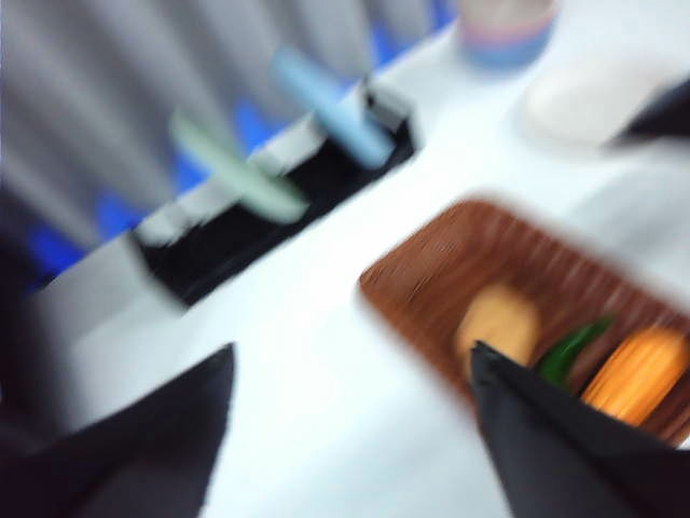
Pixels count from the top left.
Prompt: Estimate depth: the glossy green cucumber at 571,348. Give it in centimeters. Leave out the unit.
Response: 43.7

Prompt: Say which is nearer to the lens: the bumpy orange corn at 638,373 or the point at 580,451.
Response: point at 580,451

Prompt: Looking at this photo, what's the depth of the point at 64,210 in centimeters? Leave out the unit.
Response: 70.9

Prompt: Measure how far the bumpy orange corn at 638,373 and the point at 496,247 are from each other. Give it in centimeters. Leave out the unit.
Response: 20.3

Prompt: From where this photo was taken, how far away is the point at 49,284 in centimeters? Leave out the unit.
Response: 75.8

